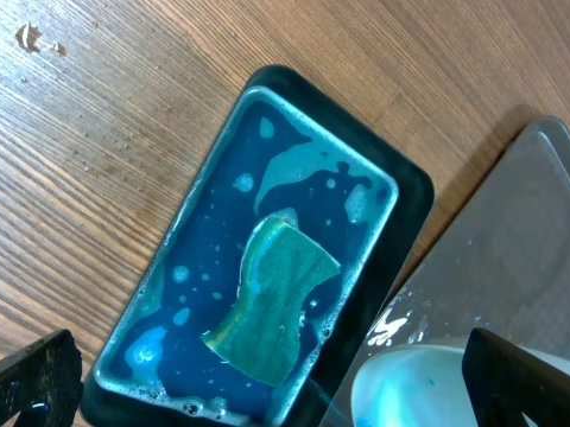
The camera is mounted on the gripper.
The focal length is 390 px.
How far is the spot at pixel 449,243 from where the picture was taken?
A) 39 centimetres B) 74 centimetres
A
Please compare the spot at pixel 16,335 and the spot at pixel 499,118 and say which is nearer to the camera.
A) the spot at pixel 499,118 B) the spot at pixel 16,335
B
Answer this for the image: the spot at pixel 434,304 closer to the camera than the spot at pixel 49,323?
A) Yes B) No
B
